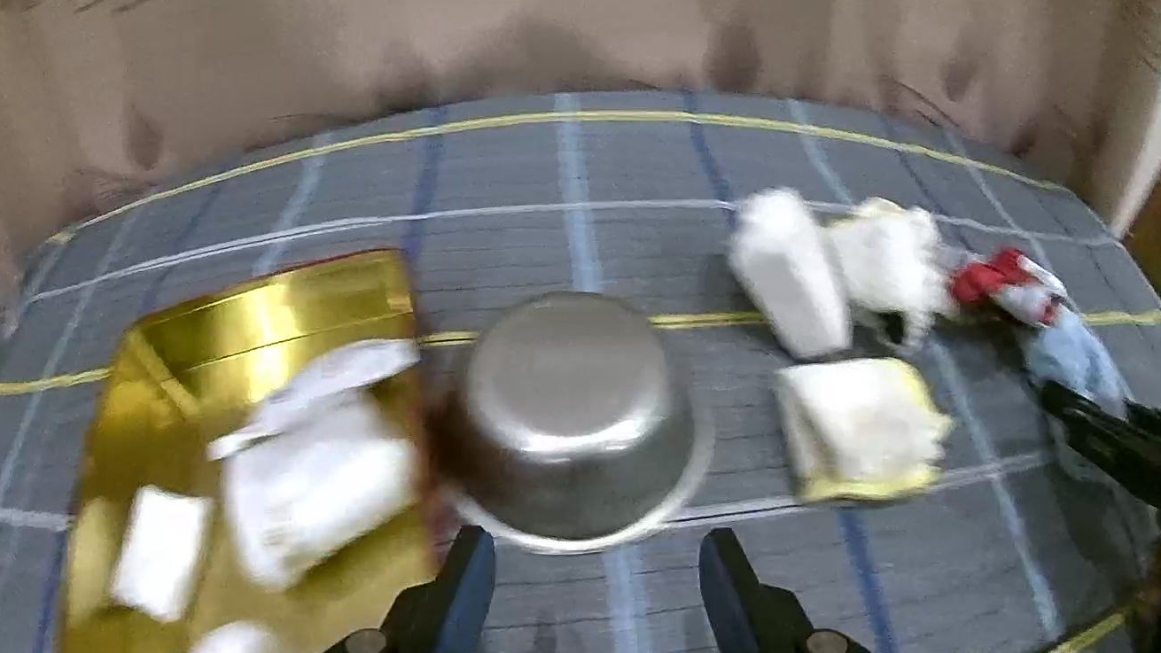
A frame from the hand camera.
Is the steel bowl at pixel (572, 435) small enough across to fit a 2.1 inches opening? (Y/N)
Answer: N
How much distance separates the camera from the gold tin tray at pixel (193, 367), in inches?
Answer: 9.9 inches
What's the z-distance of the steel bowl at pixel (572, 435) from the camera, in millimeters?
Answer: 198 millimeters
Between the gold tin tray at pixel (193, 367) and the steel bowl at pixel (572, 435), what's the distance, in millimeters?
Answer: 233 millimeters
